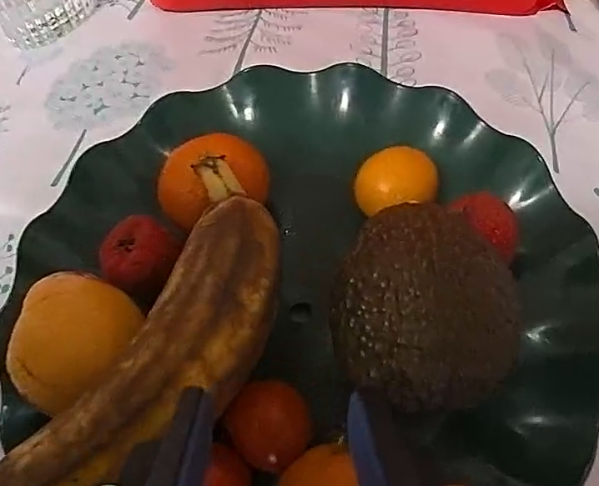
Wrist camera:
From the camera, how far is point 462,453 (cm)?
approximately 15.9 centimetres
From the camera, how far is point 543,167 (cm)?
approximately 19.8 centimetres
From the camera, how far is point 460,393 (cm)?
approximately 13.5 centimetres
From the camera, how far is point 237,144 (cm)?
approximately 20.4 centimetres
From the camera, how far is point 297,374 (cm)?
approximately 18.2 centimetres
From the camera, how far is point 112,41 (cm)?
approximately 32.1 centimetres
